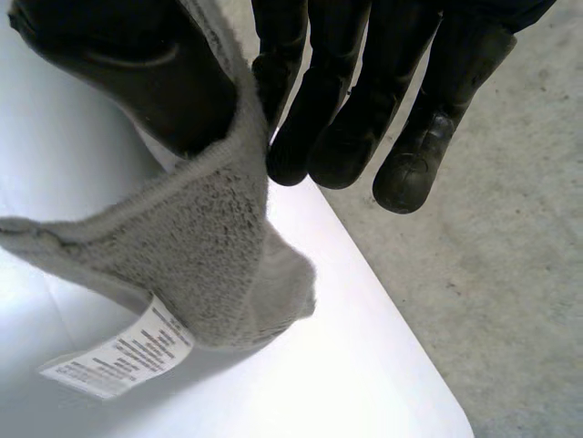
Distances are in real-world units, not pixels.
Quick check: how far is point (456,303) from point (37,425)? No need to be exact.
Point (37,425) lies at a distance from point (456,303) of about 62 cm.
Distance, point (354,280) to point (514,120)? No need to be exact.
The distance from point (354,280) to point (514,120) is 36 cm.
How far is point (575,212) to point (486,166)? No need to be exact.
From point (575,212) to point (486,166) it is 14 cm.
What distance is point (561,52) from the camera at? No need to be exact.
In this image, the depth of point (561,52) is roughly 52 cm.
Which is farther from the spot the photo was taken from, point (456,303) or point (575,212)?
Of point (456,303) and point (575,212), the one sitting further away is point (456,303).
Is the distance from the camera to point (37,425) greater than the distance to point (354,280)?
no
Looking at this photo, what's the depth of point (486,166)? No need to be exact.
Relative to the camera, point (486,166) sits at a depth of 58 cm.
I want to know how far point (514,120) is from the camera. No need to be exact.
Measured from the camera, point (514,120) is 56 cm away.
